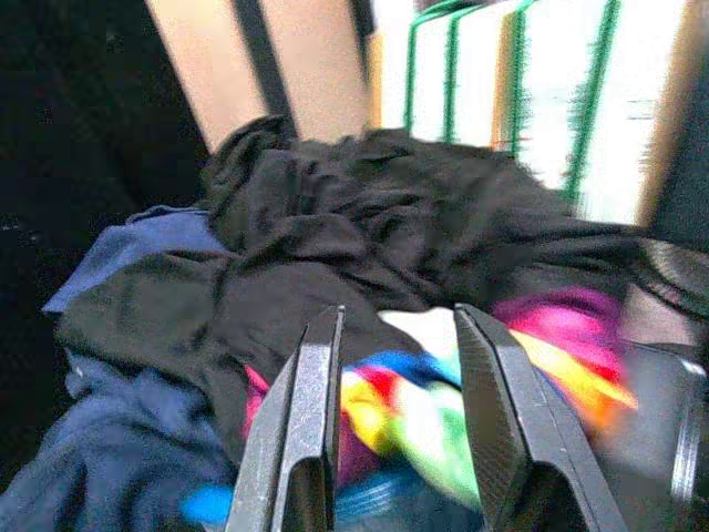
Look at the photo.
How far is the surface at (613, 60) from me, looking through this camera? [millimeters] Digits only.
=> 312
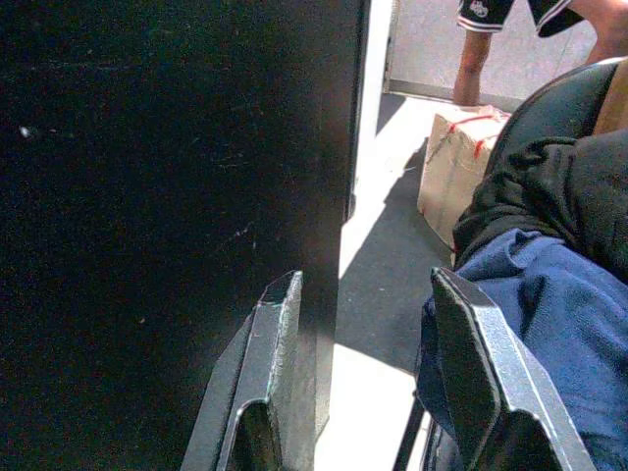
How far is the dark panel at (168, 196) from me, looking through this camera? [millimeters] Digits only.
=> 196
